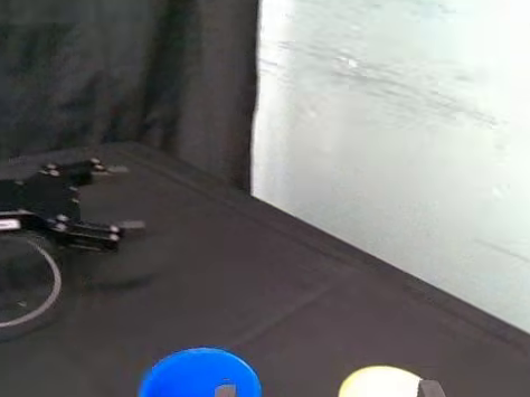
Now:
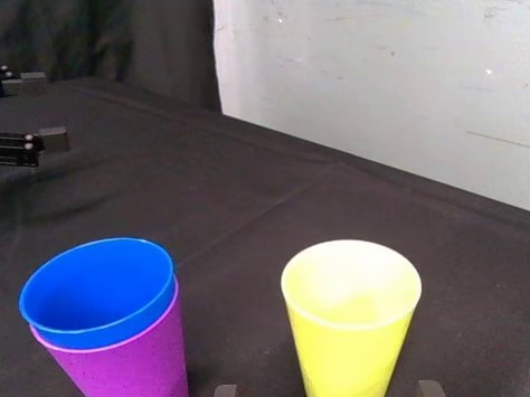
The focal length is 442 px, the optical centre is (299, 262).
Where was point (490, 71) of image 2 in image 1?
[497, 190]
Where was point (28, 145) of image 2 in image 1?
[114, 237]
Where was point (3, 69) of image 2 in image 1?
[94, 162]
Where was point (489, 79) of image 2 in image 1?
[495, 197]
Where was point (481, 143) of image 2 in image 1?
[484, 249]
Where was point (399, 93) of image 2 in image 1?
[414, 194]
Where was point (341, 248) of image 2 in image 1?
[382, 375]
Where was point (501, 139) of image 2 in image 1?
[502, 248]
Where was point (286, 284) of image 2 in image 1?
out of view
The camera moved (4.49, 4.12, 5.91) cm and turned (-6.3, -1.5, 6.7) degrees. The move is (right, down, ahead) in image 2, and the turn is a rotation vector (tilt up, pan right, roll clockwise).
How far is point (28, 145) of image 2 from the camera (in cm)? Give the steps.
In image 1: (114, 237)
Lens distortion: small
With the camera's turn undone = (114, 237) rotated by (6.3, 1.5, -6.7) degrees = (121, 210)
Disparity in x = 121 - 28 = 93 px
Pixels from centre = 121 - 299 = -178 px
Depth = (focal length * move right - pixels from centre * move ahead) / disparity = (442 * 4.49 - (-178) * 5.91) / 93 = (1984.58 - (-1051.98)) / 93 = 3036.56 / 93 = 32.7 cm
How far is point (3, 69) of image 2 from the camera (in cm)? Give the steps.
In image 1: (94, 162)
Lens distortion: small
With the camera's turn undone = (94, 162) rotated by (6.3, 1.5, -6.7) degrees = (89, 136)
Disparity in x = 89 - 3 = 86 px
Pixels from centre = 89 - 299 = -210 px
Depth = (focal length * move right - pixels from centre * move ahead) / disparity = (442 * 4.49 - (-210) * 5.91) / 86 = (1984.58 - (-1241.1)) / 86 = 3225.68 / 86 = 37.5 cm
